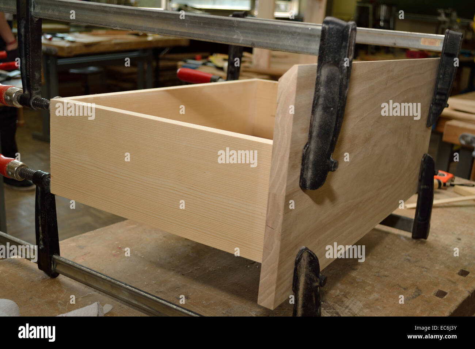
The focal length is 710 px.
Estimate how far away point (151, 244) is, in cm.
123.5
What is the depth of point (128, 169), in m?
0.973
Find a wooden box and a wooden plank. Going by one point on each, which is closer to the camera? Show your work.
Wooden box: at (250, 192), depth: about 89.1 cm
Wooden plank: at (354, 176), depth: about 100.0 cm
Comparison: 89.1 < 100.0
Closer to the camera: wooden box
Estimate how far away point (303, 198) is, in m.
0.891
